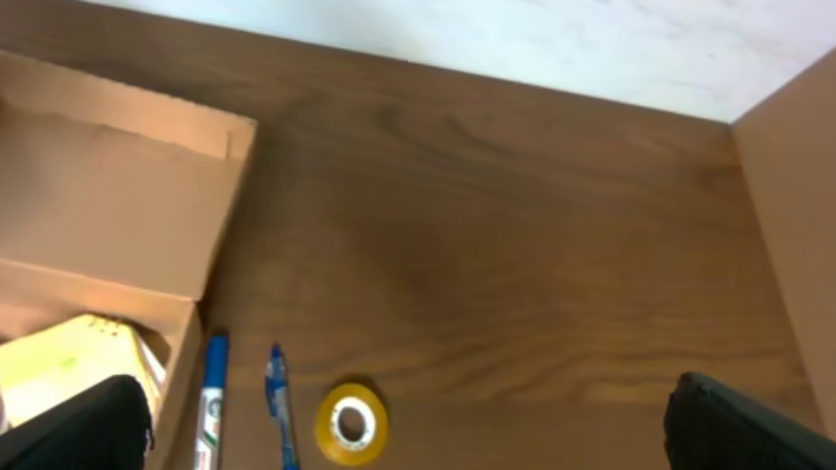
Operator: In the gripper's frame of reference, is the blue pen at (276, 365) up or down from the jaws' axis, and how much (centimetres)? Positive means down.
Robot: 20.6
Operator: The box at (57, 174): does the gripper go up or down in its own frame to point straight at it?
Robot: down
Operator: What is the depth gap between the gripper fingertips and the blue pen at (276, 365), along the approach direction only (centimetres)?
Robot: 26.3
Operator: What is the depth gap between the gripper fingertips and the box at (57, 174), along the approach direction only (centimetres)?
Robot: 26.8
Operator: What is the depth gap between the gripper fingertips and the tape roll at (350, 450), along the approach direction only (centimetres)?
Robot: 22.0
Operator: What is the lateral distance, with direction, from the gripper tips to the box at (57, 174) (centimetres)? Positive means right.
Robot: -23.4
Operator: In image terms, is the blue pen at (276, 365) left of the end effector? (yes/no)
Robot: yes
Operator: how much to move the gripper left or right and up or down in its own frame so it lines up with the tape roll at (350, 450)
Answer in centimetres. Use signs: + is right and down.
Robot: (-4.0, 24.9)
